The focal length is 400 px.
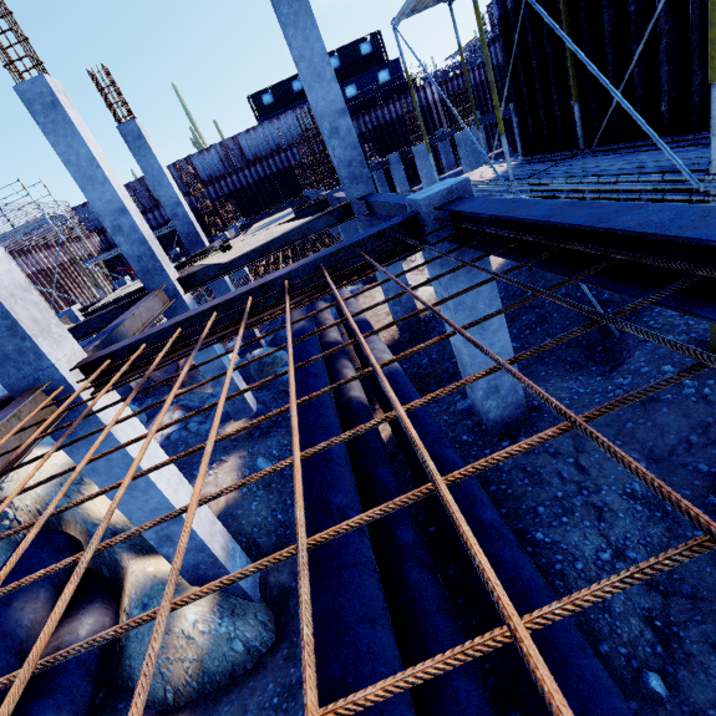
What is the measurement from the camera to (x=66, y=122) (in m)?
7.56

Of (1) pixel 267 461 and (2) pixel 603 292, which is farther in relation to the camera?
(1) pixel 267 461

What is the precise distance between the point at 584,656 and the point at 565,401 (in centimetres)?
376

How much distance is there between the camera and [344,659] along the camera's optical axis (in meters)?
2.71

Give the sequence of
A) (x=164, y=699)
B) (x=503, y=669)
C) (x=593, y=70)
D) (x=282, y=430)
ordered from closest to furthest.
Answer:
(x=503, y=669), (x=593, y=70), (x=164, y=699), (x=282, y=430)

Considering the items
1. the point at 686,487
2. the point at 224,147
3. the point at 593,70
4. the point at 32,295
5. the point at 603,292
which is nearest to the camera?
the point at 686,487

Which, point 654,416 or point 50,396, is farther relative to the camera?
point 654,416

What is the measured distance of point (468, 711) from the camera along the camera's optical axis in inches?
110

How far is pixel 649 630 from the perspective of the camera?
342cm

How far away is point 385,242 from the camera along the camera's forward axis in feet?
15.1

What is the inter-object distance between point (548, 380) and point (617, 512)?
9.10ft

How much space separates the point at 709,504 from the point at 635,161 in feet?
15.6

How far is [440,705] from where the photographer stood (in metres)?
2.84

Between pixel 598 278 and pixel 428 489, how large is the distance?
192cm

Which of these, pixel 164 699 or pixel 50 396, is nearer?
pixel 50 396

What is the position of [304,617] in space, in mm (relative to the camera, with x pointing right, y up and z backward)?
(-134, -651, -1000)

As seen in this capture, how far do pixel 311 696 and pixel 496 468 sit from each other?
16.2 ft

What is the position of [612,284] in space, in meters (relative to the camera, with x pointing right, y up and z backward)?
(1.46, 0.42, -2.29)

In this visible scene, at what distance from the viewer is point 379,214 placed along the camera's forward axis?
8052 millimetres

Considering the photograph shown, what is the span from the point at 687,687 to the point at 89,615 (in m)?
7.15

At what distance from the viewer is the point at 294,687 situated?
463 cm

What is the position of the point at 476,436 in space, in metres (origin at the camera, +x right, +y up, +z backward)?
(1.77, -1.18, -5.96)

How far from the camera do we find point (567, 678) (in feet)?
8.88
